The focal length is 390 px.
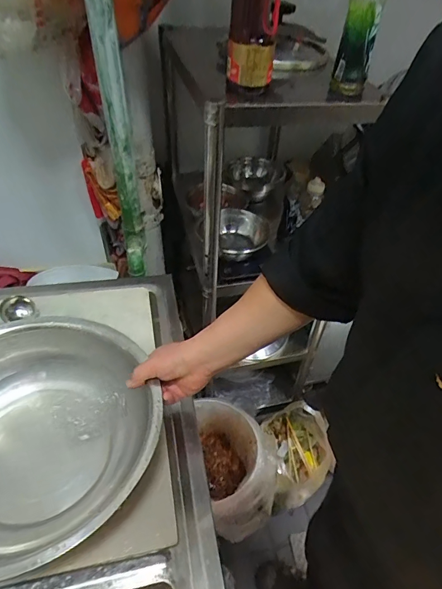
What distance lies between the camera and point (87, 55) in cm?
88.2

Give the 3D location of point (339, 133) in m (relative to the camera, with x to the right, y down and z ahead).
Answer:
(0.355, -0.480, 1.174)

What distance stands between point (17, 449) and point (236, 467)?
2.586 feet

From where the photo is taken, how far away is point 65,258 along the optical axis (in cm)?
173.0

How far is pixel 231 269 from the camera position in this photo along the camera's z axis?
0.98 m

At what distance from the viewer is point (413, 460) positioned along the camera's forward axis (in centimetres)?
23.2

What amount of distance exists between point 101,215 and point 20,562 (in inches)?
35.33

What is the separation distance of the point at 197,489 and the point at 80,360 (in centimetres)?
29.2

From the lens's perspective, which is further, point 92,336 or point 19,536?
point 92,336

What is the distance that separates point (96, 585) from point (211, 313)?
0.62m

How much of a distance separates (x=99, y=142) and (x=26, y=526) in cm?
86.9

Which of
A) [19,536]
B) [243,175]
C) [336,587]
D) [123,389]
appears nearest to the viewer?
[336,587]

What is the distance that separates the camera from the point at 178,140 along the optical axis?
4.805 ft

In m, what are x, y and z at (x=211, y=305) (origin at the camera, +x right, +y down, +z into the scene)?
(-0.023, 0.029, 1.009)

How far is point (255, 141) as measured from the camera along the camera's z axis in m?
1.27

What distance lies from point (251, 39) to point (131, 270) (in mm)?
545

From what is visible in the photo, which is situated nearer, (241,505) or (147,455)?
(147,455)

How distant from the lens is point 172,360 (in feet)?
1.93

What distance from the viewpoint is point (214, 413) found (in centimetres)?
133.4

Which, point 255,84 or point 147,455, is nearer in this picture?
point 147,455

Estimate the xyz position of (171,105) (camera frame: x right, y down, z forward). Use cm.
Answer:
(-16.6, -63.9, 135.6)

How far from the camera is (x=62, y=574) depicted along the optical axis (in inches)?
20.47

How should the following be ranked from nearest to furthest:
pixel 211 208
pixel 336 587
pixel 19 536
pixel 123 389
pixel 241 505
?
pixel 336 587 → pixel 19 536 → pixel 123 389 → pixel 211 208 → pixel 241 505
